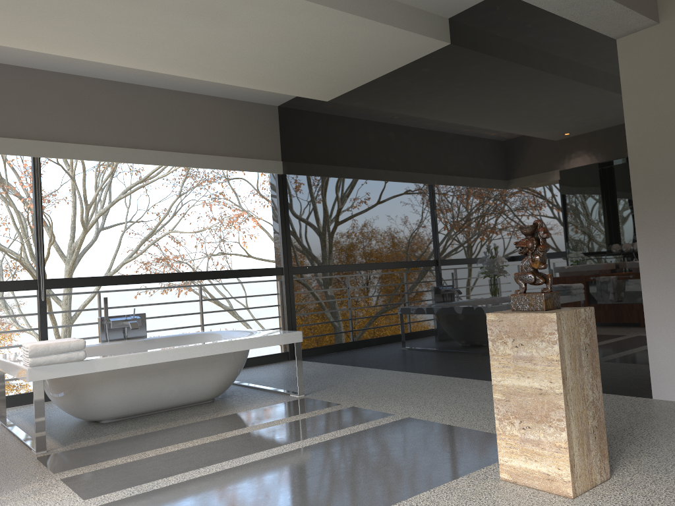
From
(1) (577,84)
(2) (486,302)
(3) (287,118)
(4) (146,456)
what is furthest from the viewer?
(3) (287,118)

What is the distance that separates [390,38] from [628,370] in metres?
3.01

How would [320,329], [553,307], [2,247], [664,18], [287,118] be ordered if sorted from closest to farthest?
[553,307]
[664,18]
[320,329]
[287,118]
[2,247]

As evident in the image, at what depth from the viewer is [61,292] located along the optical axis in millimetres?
6689

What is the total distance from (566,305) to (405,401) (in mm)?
1322

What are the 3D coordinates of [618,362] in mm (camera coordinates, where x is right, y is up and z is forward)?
(1842, -753, 3830)

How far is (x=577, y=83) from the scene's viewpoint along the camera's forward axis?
4.01m

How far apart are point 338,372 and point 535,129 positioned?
286 cm

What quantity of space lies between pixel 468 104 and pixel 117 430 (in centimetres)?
357

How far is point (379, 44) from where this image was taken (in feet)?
15.7

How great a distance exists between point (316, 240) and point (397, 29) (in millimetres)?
2572

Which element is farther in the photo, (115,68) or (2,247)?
(2,247)

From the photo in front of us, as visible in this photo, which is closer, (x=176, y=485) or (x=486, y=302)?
(x=176, y=485)

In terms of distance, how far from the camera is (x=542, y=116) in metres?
4.23

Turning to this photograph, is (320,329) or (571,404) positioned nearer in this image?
(571,404)

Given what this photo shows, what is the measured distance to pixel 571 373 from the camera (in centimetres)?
226

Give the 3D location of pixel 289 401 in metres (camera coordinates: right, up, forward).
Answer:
(-0.36, -1.16, 4.40)

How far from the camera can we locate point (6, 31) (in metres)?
4.10

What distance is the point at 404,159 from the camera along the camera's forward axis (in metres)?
5.33

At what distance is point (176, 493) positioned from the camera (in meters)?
2.57

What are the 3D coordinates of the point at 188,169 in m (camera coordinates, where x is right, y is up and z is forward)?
(-4.81, 2.51, 18.91)

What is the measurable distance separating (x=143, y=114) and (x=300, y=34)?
222 centimetres

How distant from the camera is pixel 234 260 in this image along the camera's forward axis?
328 inches
